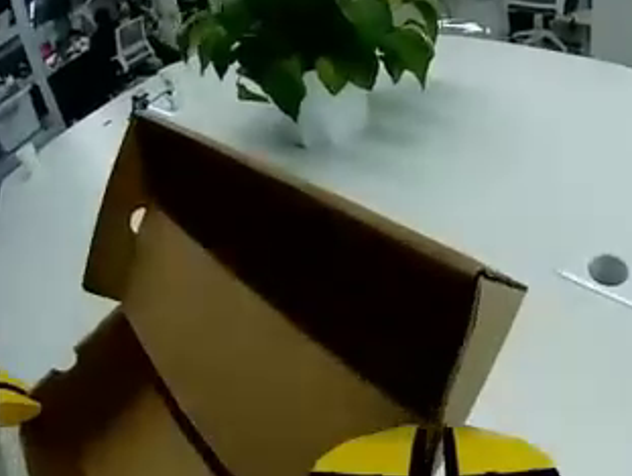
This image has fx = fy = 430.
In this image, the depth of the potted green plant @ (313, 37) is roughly 0.505 metres.
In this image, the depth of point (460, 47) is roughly 0.887 metres.
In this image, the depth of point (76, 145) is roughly 1.165 metres.
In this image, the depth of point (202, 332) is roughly 0.242 metres.
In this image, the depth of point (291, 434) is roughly 0.179 metres.
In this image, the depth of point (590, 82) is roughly 0.624 metres.
